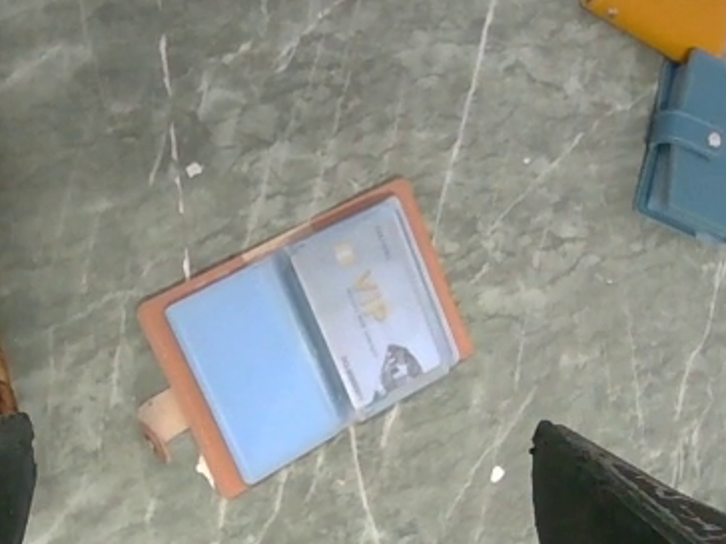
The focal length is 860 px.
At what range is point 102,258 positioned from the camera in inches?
15.17

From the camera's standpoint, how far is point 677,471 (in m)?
0.572

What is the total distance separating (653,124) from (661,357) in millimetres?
149

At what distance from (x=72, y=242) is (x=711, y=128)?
388 millimetres

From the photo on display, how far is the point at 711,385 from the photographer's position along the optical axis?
1.932 feet

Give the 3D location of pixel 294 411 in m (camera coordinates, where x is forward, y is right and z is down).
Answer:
(0.419, -0.034, 0.069)

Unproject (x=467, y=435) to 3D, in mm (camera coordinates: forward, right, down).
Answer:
(486, 59, 93)

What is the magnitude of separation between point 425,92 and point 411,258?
0.309ft

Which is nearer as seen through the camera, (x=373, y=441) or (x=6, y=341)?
(x=6, y=341)

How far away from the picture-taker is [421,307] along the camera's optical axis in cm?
44.7

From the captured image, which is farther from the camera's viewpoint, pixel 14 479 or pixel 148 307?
pixel 148 307

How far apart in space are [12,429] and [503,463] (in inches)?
15.62

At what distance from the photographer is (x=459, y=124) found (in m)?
0.487

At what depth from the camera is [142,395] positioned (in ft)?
1.290

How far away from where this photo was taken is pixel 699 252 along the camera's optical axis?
1.919 ft

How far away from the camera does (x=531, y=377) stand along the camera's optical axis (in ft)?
1.673

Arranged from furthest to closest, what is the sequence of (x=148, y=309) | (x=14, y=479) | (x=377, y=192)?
(x=377, y=192) → (x=148, y=309) → (x=14, y=479)

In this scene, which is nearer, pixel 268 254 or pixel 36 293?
pixel 36 293

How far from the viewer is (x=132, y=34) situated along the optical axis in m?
0.396

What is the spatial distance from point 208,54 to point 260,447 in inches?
7.45

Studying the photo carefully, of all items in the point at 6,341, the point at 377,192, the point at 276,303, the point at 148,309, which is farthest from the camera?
the point at 377,192

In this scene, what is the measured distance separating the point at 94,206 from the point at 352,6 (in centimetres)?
17.1

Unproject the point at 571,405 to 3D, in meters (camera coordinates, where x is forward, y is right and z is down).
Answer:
(0.525, 0.126, 0.082)
